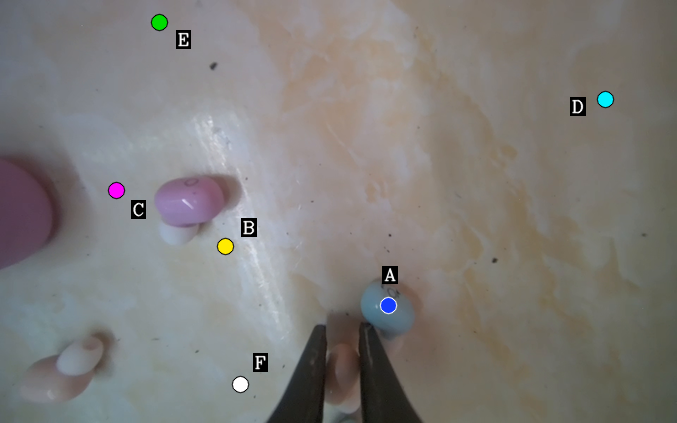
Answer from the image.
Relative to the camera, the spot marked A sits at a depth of nine centimetres.
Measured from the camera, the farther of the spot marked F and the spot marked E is the spot marked F.
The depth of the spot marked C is nine centimetres.
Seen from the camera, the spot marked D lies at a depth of nine centimetres.
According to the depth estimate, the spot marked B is ten centimetres from the camera.
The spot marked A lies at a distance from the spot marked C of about eleven centimetres.
